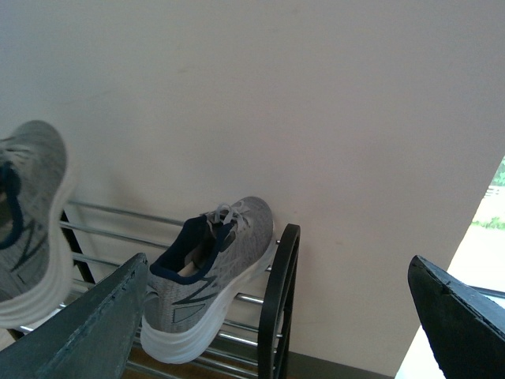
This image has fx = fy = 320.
The held shoe at x=32, y=238 lies ahead of the gripper tips, along the gripper axis, by 17.9 cm.
The lateral correction needed for the held shoe at x=32, y=238 is to the left.
